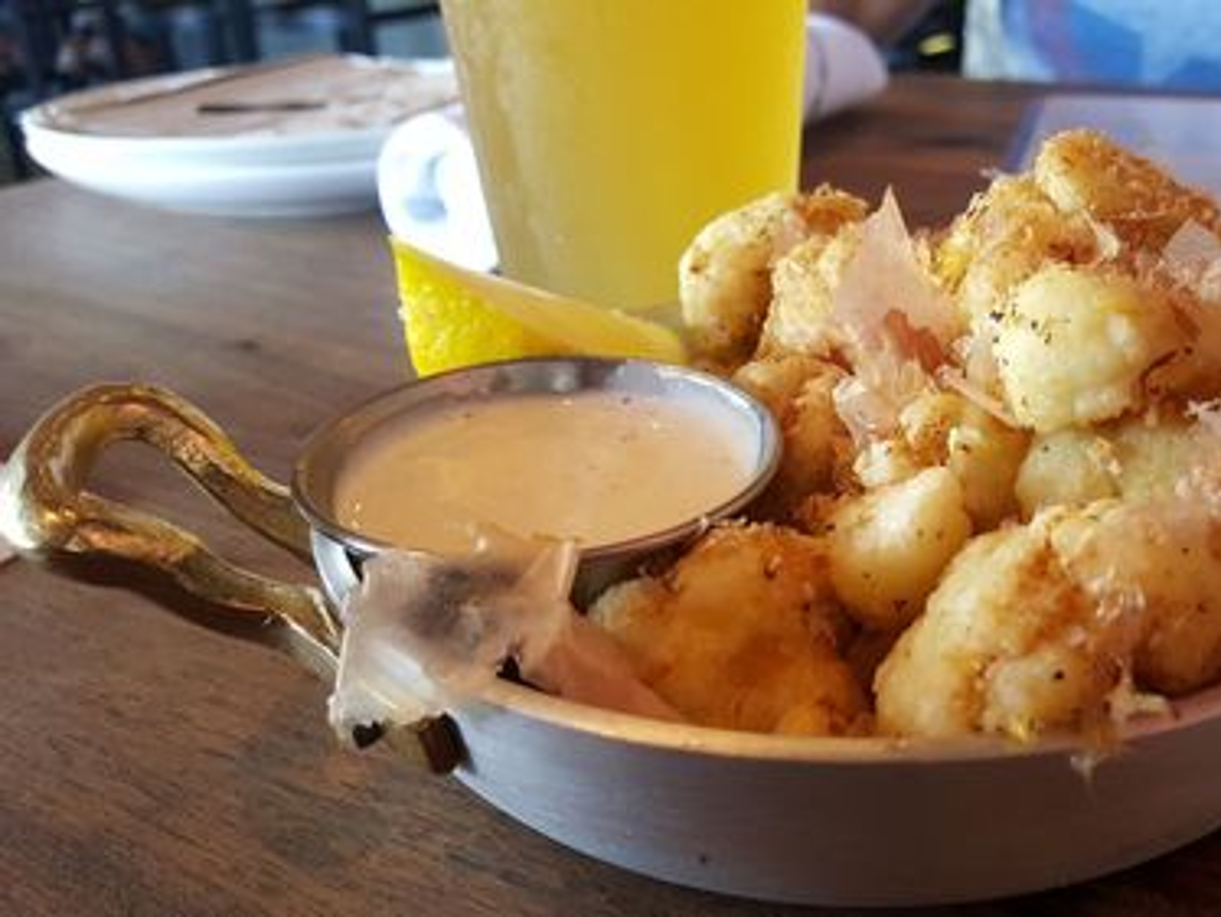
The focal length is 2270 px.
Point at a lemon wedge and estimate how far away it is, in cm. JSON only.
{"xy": [507, 321], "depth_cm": 35.2}
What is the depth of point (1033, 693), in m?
0.25
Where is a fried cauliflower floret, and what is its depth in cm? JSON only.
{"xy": [742, 634], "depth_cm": 27.8}
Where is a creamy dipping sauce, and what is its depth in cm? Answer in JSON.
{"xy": [543, 468], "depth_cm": 33.0}
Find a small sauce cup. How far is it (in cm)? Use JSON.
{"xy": [527, 383], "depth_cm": 34.8}
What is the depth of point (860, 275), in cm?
32.0
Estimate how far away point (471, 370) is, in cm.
34.5
